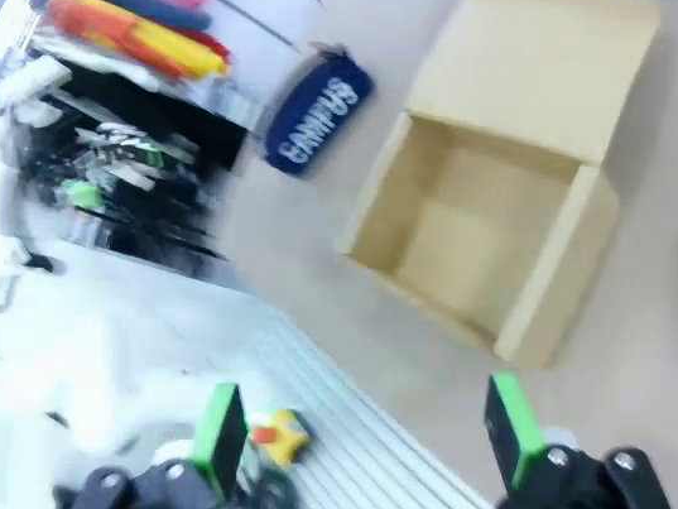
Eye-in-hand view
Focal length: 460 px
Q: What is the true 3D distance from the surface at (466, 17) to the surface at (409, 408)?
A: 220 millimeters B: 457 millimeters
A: B
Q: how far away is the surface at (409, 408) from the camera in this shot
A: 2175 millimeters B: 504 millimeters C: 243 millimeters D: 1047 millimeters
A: B
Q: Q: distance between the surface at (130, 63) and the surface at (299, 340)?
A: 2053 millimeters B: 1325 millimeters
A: B
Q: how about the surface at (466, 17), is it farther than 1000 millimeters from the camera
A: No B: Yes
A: A
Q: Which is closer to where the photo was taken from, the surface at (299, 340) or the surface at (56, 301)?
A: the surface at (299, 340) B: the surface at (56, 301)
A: A
